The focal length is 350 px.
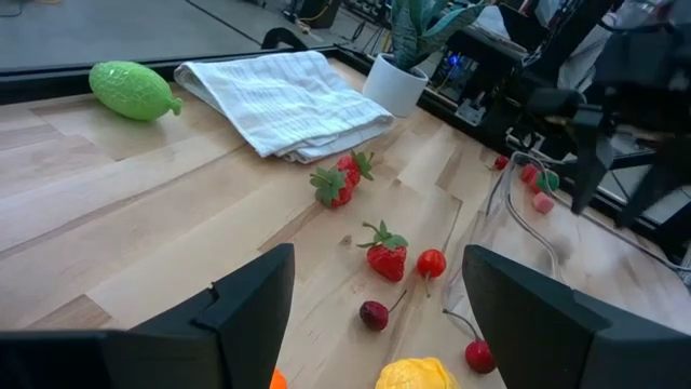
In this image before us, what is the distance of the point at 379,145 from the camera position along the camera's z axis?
16.94 inches

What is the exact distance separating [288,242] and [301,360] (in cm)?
8.8

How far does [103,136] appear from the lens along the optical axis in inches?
10.43

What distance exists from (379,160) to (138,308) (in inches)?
11.11

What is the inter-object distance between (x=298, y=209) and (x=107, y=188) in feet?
0.43

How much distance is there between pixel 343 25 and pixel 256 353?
318.0cm

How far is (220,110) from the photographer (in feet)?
1.16

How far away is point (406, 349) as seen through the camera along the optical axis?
22.3cm

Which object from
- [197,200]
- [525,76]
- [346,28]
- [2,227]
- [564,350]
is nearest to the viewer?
[564,350]

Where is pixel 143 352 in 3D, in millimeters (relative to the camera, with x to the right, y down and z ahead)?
(-23, 17, 40)

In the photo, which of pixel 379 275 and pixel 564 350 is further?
pixel 379 275

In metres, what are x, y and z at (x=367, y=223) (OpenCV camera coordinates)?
(0.016, 0.018, 0.296)

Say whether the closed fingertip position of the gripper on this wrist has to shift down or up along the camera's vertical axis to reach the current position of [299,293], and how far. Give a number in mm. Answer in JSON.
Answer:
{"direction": "down", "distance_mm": 41}

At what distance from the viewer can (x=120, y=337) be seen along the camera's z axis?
0.123 ft

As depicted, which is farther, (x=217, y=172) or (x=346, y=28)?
(x=346, y=28)

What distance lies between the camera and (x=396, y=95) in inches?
23.06

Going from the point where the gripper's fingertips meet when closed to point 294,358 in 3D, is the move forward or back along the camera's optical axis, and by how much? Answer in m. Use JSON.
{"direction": "forward", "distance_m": 0.082}

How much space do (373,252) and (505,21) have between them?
2.293 ft

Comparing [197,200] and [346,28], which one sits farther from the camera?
[346,28]

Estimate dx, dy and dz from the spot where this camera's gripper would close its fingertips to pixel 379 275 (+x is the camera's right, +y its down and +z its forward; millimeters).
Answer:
(14, 37, 157)

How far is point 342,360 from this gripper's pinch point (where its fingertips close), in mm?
117

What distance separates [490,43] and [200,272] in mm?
650

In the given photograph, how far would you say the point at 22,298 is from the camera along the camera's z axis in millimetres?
164

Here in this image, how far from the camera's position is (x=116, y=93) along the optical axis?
289 millimetres

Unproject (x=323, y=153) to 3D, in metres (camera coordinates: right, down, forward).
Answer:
(-0.026, -0.049, 0.366)

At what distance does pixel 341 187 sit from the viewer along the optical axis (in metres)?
0.32

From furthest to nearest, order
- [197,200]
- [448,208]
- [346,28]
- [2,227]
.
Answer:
[346,28], [448,208], [197,200], [2,227]
